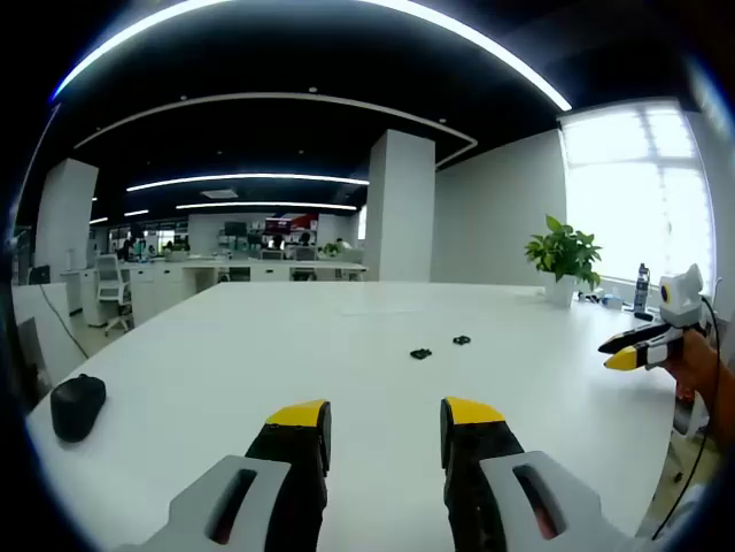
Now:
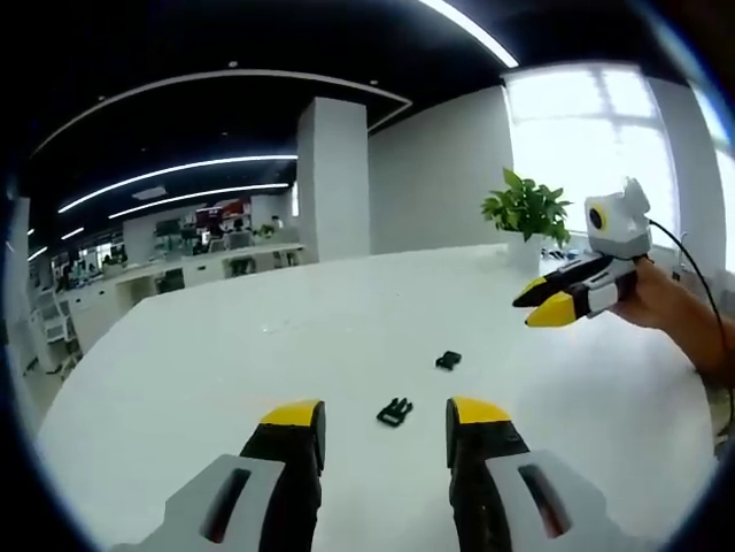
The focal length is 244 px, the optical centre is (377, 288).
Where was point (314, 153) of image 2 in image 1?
[384, 182]
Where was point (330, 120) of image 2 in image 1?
[401, 152]
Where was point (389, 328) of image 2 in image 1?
[430, 323]
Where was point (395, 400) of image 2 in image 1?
[424, 351]
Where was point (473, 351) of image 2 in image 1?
[483, 341]
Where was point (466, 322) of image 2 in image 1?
[486, 328]
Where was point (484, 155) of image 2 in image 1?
[540, 199]
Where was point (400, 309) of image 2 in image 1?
[440, 316]
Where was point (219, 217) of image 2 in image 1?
[287, 229]
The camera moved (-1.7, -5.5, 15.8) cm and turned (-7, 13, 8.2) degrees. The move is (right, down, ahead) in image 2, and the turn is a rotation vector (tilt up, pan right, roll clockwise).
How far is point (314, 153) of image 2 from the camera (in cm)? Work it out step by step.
In image 1: (384, 182)
Lens distortion: too large to triangulate
Depth ≈ 220.0 cm
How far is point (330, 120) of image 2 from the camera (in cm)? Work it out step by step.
In image 1: (401, 152)
Lens distortion: too large to triangulate
Depth ≈ 215.3 cm
